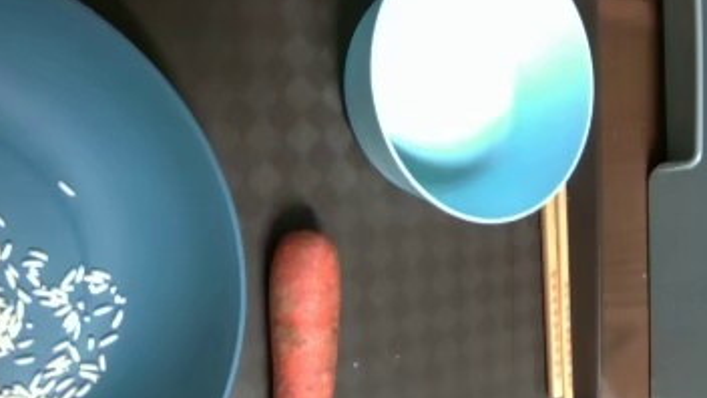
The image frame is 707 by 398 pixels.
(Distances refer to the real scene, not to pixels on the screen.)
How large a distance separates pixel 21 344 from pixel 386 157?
0.482 ft

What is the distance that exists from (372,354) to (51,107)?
0.166 m

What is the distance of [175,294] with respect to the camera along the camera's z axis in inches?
9.26

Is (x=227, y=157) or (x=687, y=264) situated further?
(x=687, y=264)

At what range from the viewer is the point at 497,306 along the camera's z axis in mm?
333

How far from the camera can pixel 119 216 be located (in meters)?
0.240

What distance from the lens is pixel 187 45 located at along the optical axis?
25.8 cm

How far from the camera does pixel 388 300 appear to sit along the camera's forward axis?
0.303 meters

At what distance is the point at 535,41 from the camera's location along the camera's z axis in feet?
0.975

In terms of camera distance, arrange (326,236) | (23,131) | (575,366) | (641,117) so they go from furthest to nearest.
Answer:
(641,117) → (575,366) → (326,236) → (23,131)

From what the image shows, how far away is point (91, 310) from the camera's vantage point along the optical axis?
239 mm

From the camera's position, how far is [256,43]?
272 millimetres

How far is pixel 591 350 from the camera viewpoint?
356 millimetres

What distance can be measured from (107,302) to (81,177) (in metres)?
0.045

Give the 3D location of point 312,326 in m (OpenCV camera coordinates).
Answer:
(-0.016, 0.050, 0.257)

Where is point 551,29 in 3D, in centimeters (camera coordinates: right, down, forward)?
(8.9, -7.6, 29.0)

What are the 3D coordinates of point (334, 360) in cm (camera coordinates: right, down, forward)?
(-0.7, 6.6, 26.7)

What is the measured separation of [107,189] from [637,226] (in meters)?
0.301

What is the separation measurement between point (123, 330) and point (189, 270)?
1.48 inches

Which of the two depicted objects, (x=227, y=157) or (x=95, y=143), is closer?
(x=95, y=143)

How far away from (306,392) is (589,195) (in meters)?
0.201

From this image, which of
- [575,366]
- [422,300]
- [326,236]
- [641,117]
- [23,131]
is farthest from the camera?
[641,117]

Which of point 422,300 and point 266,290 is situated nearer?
point 266,290
